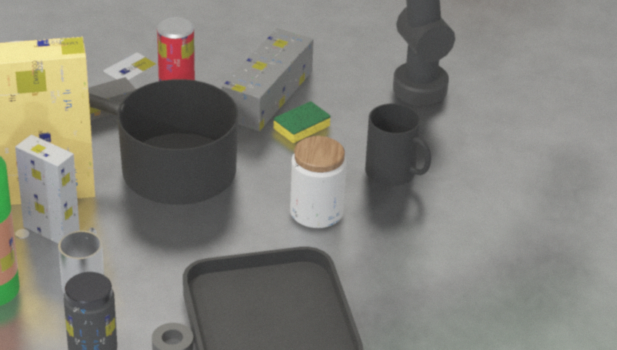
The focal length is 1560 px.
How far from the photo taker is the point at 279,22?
3.02 metres

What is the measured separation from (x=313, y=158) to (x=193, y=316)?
0.33 metres

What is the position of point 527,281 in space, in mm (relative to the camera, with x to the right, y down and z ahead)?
(345, 168, 2453)

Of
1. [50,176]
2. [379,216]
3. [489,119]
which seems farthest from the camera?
[489,119]

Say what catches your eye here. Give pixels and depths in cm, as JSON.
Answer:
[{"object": "card", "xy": [129, 66], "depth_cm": 288.1}]

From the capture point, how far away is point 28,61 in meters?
2.39

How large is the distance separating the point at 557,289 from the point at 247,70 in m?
0.69

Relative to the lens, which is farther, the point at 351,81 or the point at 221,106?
the point at 351,81

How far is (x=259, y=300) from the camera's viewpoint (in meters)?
2.40

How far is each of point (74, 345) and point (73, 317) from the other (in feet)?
0.19

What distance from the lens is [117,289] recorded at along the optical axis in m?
2.41

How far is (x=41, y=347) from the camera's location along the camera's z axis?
2.30 meters

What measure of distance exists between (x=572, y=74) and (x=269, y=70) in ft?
1.91

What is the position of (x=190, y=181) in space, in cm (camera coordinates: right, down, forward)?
(-19.2, 1.1, 254.6)

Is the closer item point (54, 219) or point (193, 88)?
point (54, 219)

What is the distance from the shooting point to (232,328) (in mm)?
2344

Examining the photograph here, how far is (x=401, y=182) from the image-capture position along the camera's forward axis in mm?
2632

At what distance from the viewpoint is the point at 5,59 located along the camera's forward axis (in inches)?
94.30
